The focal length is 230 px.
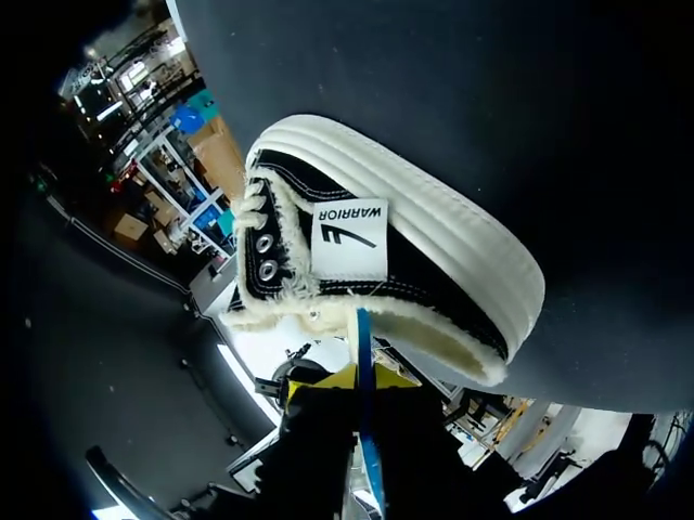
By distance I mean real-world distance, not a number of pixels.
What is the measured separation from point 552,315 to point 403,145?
115 mm

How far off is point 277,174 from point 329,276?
7.7 cm

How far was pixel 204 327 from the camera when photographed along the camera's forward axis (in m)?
3.11

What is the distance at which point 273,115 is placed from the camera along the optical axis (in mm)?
163

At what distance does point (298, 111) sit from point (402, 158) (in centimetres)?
9.7

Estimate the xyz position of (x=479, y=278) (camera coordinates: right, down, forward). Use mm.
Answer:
(46, 1, 79)

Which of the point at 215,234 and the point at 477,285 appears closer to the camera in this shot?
the point at 477,285

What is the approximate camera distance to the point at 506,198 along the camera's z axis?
7.2cm

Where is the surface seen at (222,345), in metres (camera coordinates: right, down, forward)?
(-2.248, 1.126, 3.096)

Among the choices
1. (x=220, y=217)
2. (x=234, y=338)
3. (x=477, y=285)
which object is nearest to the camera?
(x=477, y=285)

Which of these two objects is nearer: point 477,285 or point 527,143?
point 527,143

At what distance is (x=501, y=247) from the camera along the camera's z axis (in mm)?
81

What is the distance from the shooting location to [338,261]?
3.78 inches

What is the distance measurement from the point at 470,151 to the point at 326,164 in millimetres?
72

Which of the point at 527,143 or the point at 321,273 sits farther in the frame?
the point at 321,273

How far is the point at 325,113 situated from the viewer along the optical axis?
0.382 feet

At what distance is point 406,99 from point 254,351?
12.580 ft

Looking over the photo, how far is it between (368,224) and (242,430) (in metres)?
3.95

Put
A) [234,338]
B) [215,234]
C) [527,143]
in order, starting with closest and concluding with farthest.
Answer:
[527,143] < [215,234] < [234,338]

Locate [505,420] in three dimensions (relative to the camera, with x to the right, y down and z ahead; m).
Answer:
(1.669, 1.675, 1.835)

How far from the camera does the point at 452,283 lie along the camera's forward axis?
83 mm

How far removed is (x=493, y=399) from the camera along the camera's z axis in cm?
154.5

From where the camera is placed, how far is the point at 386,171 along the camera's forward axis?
101 mm
